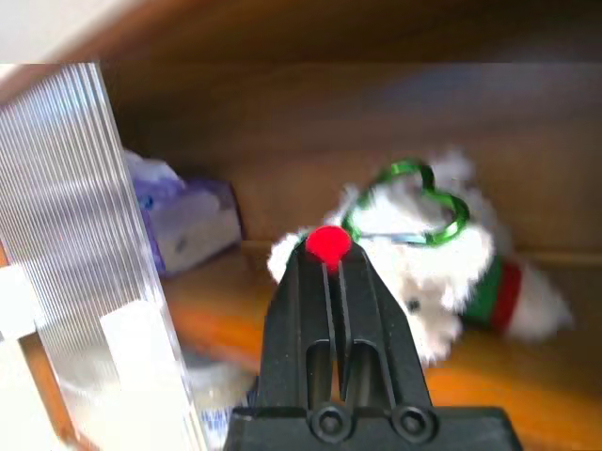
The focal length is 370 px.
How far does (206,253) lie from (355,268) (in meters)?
0.428

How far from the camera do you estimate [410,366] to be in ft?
0.220

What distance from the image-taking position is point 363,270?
8.4 centimetres

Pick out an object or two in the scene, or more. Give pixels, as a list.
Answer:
- fluffy plush toy [442,272]

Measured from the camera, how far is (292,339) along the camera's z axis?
7.0 cm

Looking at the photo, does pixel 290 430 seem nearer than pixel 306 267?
Yes

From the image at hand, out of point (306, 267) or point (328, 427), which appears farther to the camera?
point (306, 267)

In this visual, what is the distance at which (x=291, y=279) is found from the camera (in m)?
0.084

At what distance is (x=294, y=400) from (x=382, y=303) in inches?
1.07

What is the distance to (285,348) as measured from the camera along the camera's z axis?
2.71 inches

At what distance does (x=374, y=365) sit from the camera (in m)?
0.067

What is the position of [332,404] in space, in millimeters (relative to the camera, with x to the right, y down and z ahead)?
(6, 29, 59)

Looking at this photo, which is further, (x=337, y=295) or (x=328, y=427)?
(x=337, y=295)

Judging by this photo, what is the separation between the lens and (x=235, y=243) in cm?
53.2

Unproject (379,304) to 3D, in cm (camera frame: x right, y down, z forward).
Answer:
(1.8, 1.7, 7.7)

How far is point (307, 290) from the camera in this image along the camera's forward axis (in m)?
0.080
